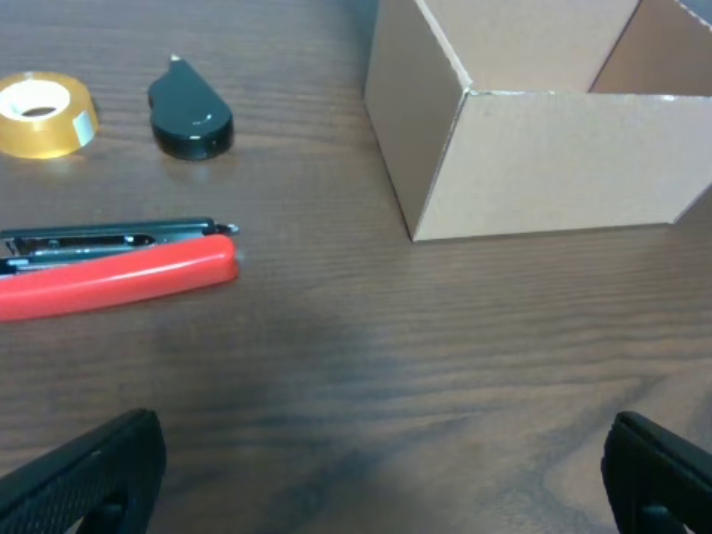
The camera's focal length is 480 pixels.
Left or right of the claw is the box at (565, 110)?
right
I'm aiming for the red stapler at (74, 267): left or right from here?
left
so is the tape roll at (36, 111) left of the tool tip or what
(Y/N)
Y
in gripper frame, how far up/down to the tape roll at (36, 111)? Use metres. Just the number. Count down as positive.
-0.033
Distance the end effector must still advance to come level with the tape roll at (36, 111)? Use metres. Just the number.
0.208
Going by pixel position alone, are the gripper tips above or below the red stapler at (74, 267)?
below
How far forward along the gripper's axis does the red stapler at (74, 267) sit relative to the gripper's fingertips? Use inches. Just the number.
4.5
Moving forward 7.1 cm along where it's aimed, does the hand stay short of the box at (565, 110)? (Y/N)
Y
